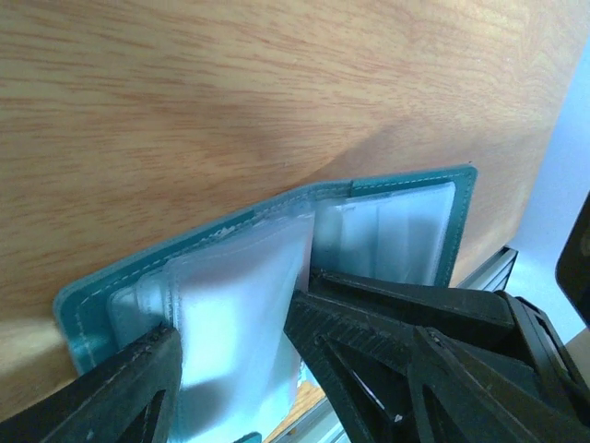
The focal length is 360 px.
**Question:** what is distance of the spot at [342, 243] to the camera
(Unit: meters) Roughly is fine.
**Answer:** The spot at [342, 243] sits about 0.14 m away.

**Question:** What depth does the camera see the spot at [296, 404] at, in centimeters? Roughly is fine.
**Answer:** About 19 cm.

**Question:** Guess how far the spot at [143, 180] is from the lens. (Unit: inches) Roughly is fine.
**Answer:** Depth: 3 in.

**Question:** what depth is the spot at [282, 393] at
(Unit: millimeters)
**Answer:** 150 mm from the camera.

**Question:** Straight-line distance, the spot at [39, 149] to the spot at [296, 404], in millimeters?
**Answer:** 168 mm

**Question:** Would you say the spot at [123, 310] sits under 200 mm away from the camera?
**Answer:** yes

